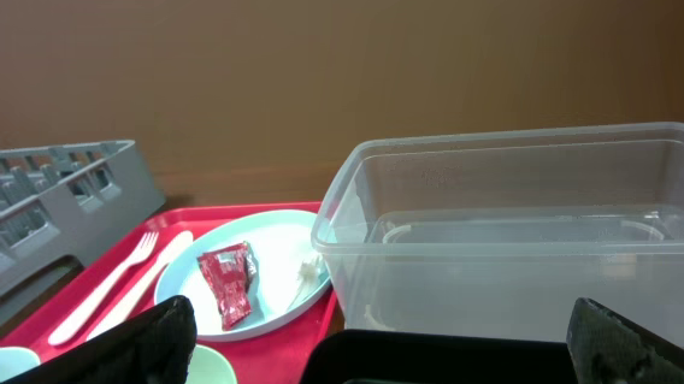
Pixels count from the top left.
How far should you strafe to line up with the white fork located at (81, 313)? [cm] Count right as positive.
Answer: -29.0
Robot, how far are your fingertips from the plate located at (273, 230)? [cm]
Answer: 38.1
Tool tip moves 50cm along its heading. Still short of the white fork located at (81, 313) afterwards? (Y/N)
Answer: N
